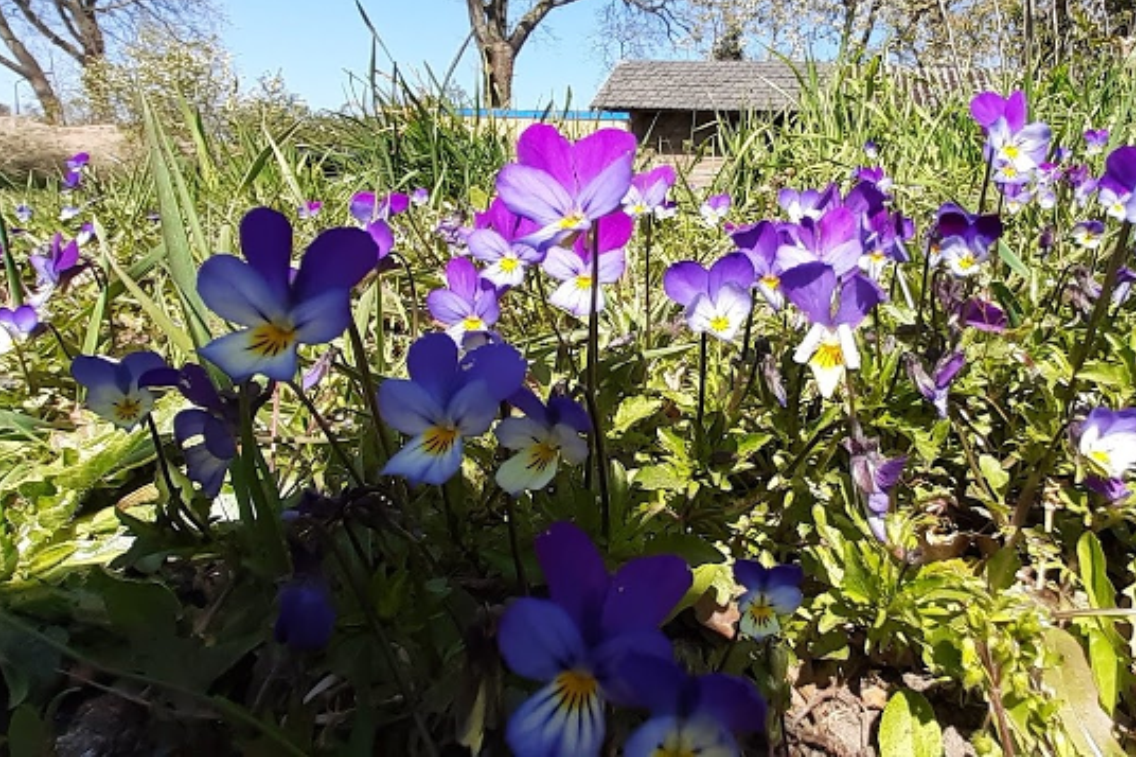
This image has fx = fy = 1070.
Estimate depth: the purple pansy flower at 280,295. (Unit: metres) around 0.17 metres
Report the depth value at the spot at 594,613. (Unit: metres) around 0.16 metres
Quick one: depth of the spot at 814,643, in metres? around 0.21 metres
